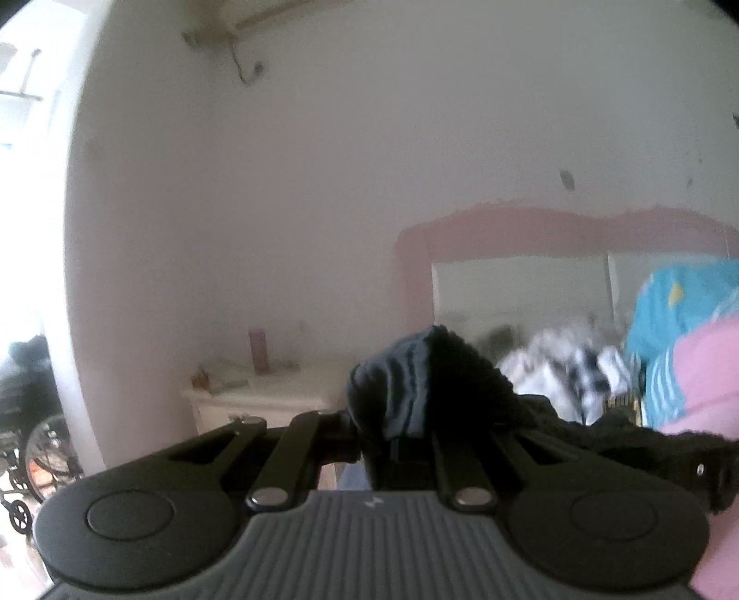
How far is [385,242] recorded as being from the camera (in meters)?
1.227

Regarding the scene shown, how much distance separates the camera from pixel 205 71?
1.358m

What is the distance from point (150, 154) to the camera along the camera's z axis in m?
1.140

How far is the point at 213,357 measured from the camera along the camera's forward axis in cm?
134.1

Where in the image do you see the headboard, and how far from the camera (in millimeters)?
(521, 286), 1052 millimeters

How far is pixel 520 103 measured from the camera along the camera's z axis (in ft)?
3.436

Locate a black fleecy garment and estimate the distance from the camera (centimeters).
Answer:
[443, 379], 9.7 centimeters

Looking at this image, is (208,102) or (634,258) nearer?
(634,258)

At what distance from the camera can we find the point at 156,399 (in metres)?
1.098

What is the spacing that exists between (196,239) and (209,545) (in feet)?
5.163

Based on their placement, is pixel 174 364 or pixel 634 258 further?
pixel 174 364

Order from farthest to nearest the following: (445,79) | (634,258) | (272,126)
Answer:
(272,126), (445,79), (634,258)

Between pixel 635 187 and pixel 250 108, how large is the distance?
5.559 ft

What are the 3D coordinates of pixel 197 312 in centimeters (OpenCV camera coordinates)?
(-74.2, -1.2, 134.1)

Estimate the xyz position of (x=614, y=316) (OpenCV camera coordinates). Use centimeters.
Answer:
(80.3, 0.4, 95.2)

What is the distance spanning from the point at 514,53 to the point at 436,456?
1.574 m

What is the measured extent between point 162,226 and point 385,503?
149.7 cm

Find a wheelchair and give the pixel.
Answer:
[27,442]

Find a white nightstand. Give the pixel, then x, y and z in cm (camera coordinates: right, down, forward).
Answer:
[258, 396], at (-34.9, 24.8, 100.2)

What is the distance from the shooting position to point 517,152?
1.064 metres

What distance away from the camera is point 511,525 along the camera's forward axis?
0.050 metres
